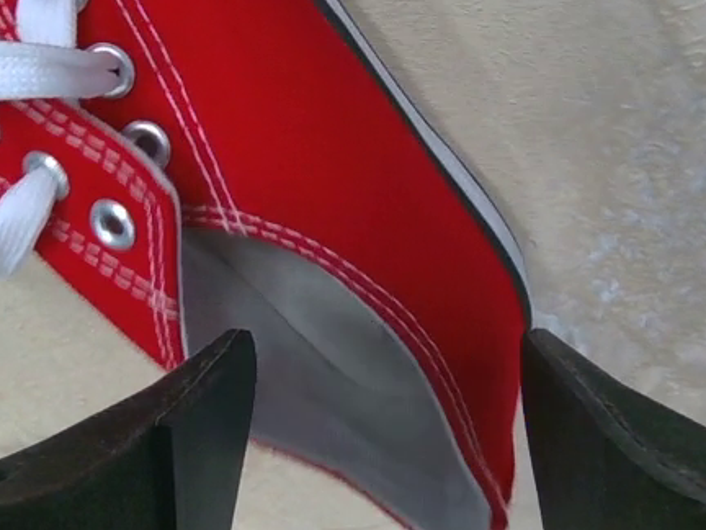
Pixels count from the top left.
Compute the depth of the shoe in camera coordinates.
132 millimeters
Estimate how far the shoe sits to the left or right of the gripper tips.
left by 33 millimeters
